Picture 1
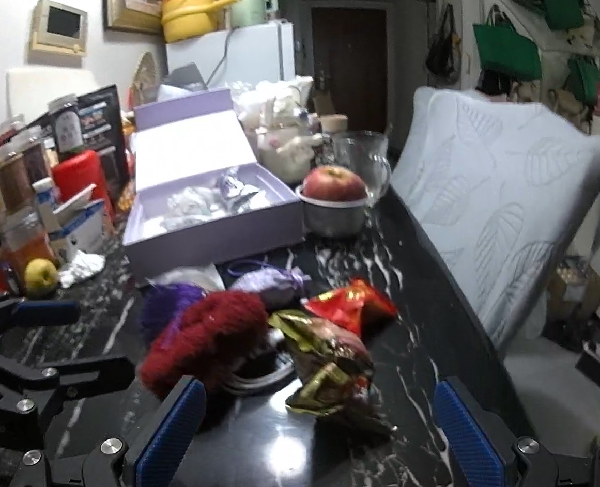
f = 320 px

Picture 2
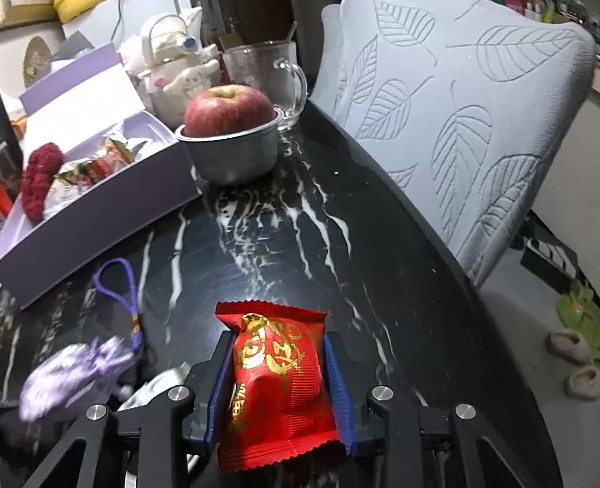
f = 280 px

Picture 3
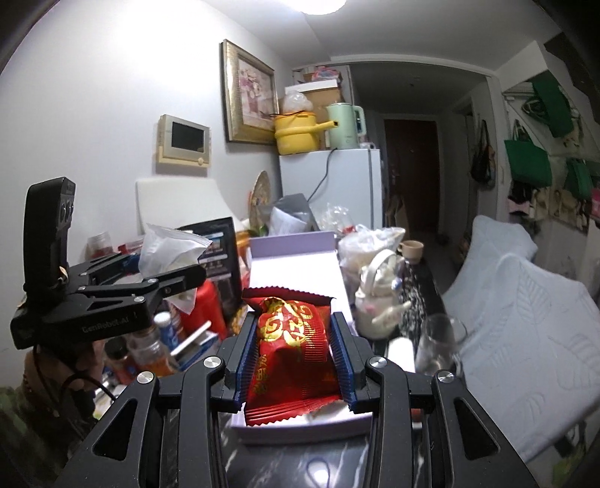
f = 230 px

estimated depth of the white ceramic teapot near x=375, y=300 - 44 cm.
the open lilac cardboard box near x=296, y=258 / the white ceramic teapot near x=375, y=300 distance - 24 cm.
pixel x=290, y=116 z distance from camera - 97 cm.
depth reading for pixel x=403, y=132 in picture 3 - 310 cm.
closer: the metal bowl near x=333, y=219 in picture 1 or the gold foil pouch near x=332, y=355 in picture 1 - The gold foil pouch.
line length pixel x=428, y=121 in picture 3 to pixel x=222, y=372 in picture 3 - 420 cm.
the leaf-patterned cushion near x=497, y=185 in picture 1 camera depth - 43 cm.
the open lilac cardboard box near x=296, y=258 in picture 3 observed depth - 60 cm.
